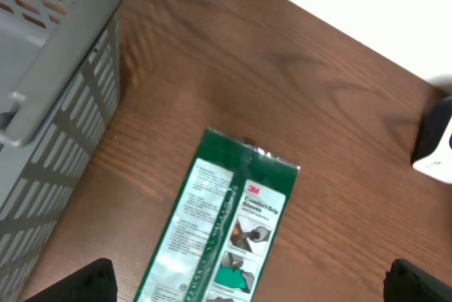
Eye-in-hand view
Should the TCP slide left or right to align with the grey basket located at column 23, row 33?
1) left
2) right
1) left
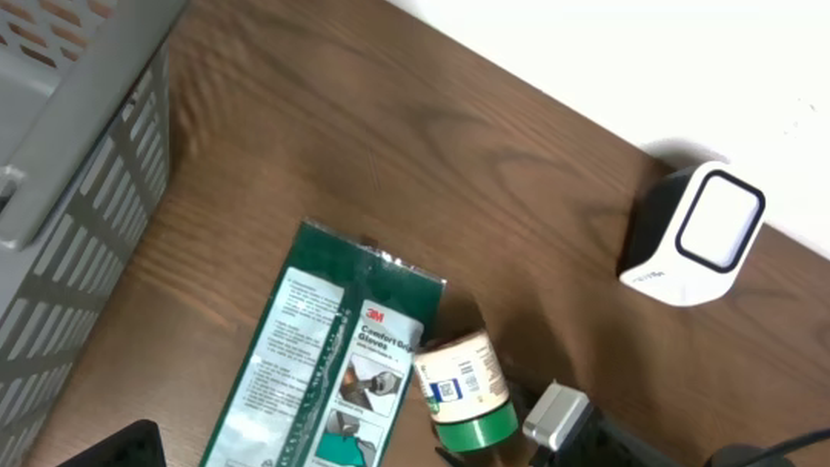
Should the TCP slide left or right to align with the grey basket located at column 22, row 162?
1) left
2) right
1) left
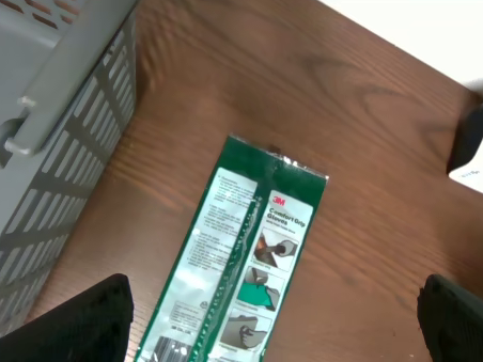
Should the TCP slide left or right to align with the grey basket located at column 33, row 34?
1) right
2) left
2) left
